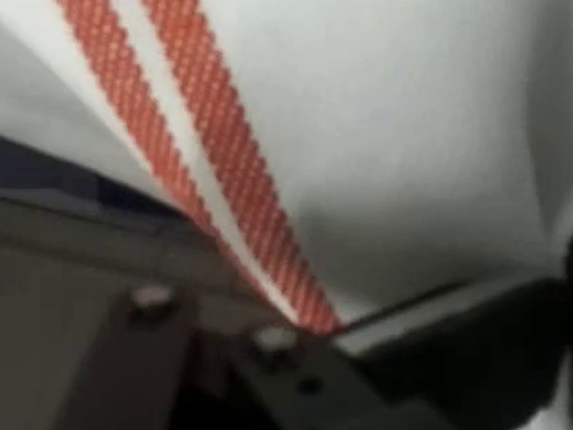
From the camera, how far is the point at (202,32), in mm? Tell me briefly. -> The distance between the lens and the point at (202,32) is 146 mm.
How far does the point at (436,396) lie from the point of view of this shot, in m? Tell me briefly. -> Looking through the camera, the point at (436,396) is about 0.127 m away.
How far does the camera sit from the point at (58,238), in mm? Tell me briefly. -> The depth of the point at (58,238) is 455 mm.
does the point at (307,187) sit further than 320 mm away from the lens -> Nope.
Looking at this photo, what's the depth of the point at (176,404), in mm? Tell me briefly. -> The range from the camera to the point at (176,404) is 111 mm.
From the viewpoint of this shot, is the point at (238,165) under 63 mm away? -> Nope.
